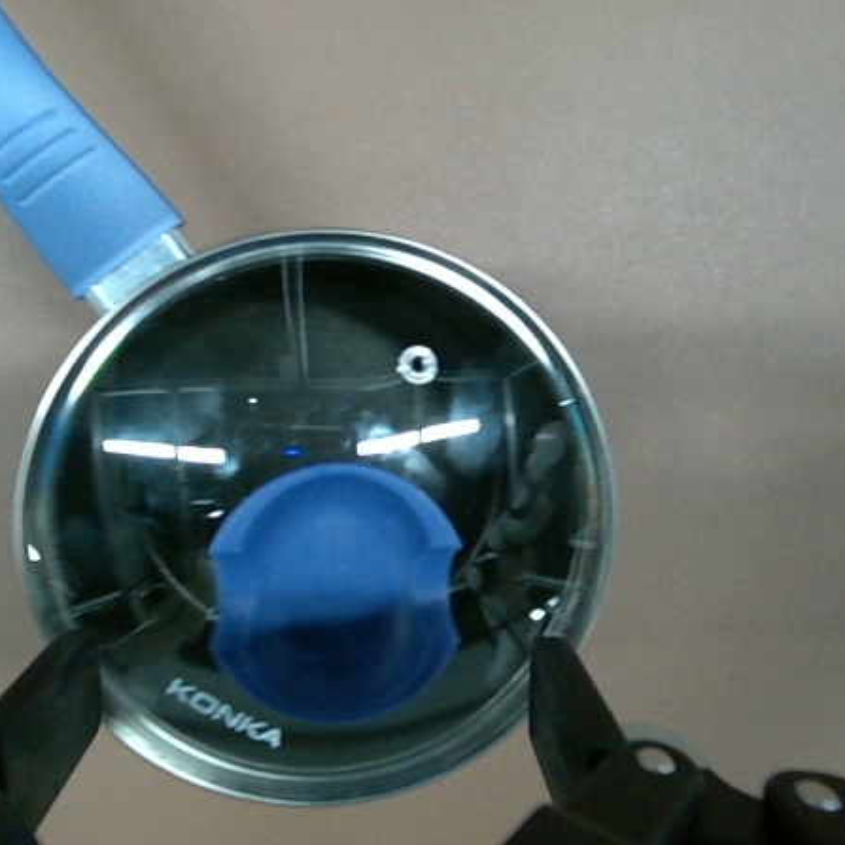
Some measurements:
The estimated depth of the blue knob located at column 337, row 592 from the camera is 17.0 centimetres.
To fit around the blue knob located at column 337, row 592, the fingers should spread 5.4 centimetres.
